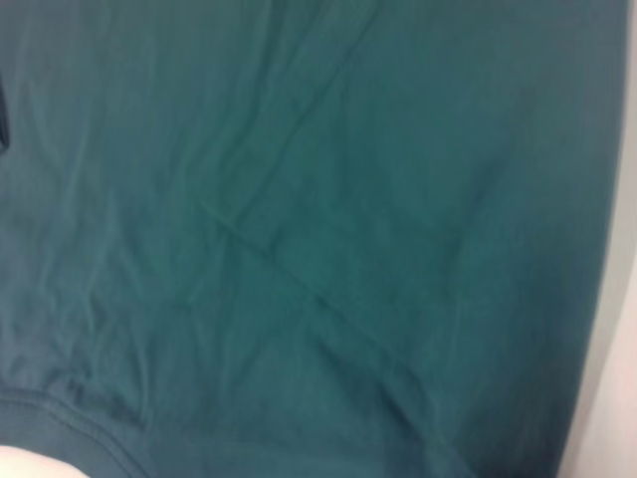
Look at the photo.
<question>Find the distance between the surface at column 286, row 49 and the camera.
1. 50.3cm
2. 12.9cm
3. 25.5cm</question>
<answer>3.</answer>
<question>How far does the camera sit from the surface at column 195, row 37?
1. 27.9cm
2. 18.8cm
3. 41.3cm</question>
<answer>1.</answer>
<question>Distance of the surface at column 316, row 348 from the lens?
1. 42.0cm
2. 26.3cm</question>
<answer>2.</answer>
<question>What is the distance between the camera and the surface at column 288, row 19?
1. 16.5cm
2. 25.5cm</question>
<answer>2.</answer>
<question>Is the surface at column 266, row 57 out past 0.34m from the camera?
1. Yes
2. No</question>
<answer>2.</answer>
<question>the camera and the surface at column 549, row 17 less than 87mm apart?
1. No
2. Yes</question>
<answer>1.</answer>
